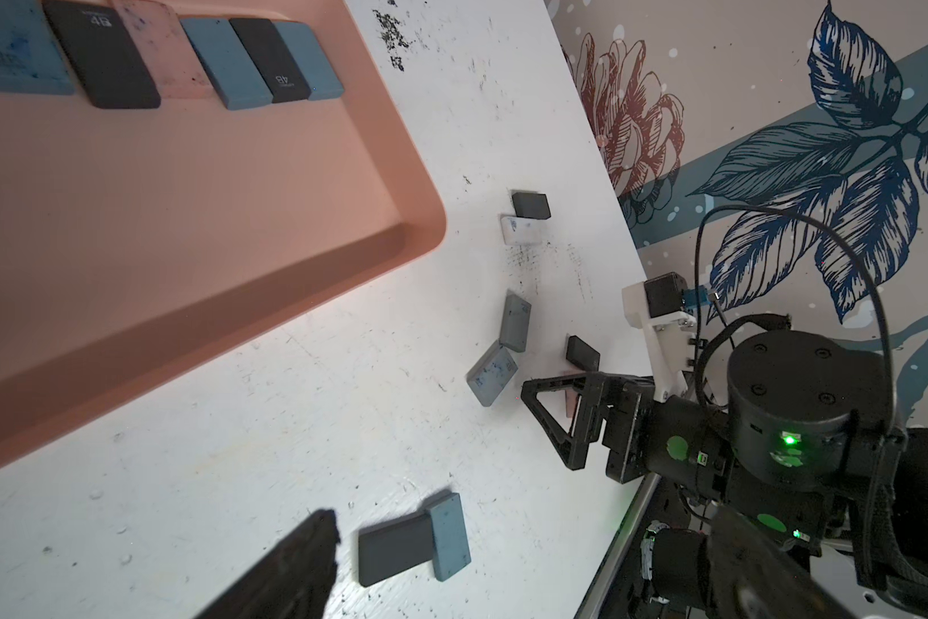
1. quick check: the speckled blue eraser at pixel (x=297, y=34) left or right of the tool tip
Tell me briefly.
The speckled blue eraser at pixel (x=297, y=34)? left.
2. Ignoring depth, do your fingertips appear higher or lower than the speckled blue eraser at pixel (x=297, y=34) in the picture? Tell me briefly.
The fingertips are lower in the picture.
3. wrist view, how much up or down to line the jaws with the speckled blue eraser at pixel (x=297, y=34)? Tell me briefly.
124 mm up relative to the gripper axis.
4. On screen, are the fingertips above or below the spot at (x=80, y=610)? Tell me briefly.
The fingertips appear above the spot at (x=80, y=610) in the photo.
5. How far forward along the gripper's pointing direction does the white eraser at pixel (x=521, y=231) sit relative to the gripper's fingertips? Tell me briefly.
304 mm more.
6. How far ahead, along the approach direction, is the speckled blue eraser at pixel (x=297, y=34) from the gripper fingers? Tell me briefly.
237 mm ahead.
